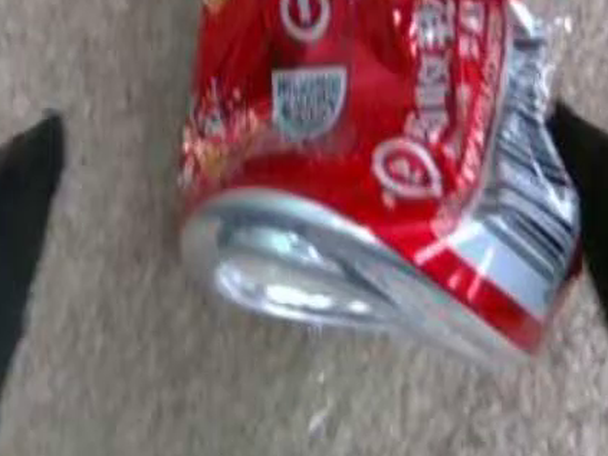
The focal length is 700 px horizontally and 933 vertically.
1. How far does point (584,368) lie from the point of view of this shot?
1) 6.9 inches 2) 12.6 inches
1) 6.9 inches
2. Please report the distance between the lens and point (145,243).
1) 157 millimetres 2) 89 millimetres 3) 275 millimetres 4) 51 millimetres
1) 157 millimetres
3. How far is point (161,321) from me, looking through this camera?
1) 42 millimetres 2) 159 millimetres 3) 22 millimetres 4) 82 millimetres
2) 159 millimetres
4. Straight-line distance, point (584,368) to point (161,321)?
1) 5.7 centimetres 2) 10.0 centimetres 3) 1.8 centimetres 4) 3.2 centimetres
2) 10.0 centimetres
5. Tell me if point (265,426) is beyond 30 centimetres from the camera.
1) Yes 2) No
2) No
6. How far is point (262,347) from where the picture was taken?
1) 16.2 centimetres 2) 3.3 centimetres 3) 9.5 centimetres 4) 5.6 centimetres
1) 16.2 centimetres
